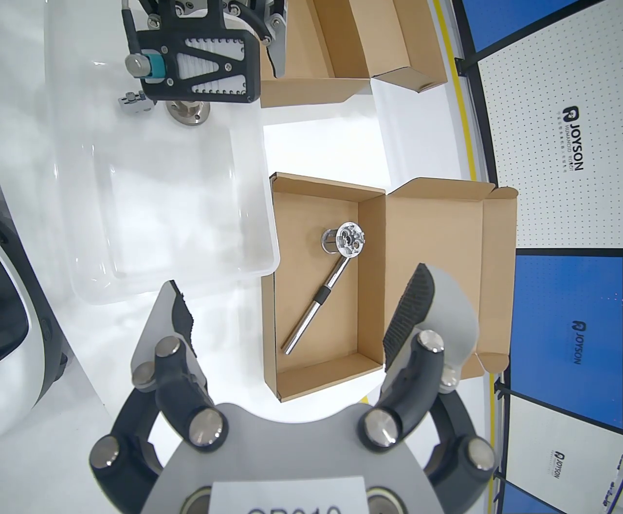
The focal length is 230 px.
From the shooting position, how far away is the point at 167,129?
0.30 meters

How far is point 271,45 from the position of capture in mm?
209

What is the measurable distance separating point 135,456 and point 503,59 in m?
2.28

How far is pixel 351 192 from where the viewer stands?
15.47 inches

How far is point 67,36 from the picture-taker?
0.785 ft

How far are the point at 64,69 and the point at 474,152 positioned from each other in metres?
2.32

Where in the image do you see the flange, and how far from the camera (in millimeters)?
(187,110), 299 millimeters

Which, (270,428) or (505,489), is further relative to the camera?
(505,489)

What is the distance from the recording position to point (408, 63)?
470 millimetres

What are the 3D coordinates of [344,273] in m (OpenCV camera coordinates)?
(0.079, 0.039, 0.442)

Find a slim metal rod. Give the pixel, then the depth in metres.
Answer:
[311, 312], 0.404 metres

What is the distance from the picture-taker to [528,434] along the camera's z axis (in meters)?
2.05

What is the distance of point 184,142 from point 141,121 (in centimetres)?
5.4

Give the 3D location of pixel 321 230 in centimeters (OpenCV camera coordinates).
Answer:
(3.3, -4.1, 41.7)

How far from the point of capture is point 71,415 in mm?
820

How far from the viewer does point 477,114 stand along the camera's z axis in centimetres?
159.1

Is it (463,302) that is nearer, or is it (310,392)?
(463,302)

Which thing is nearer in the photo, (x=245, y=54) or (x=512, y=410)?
(x=245, y=54)

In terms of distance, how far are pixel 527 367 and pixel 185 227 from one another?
2911mm

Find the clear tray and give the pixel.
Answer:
(170, 194)
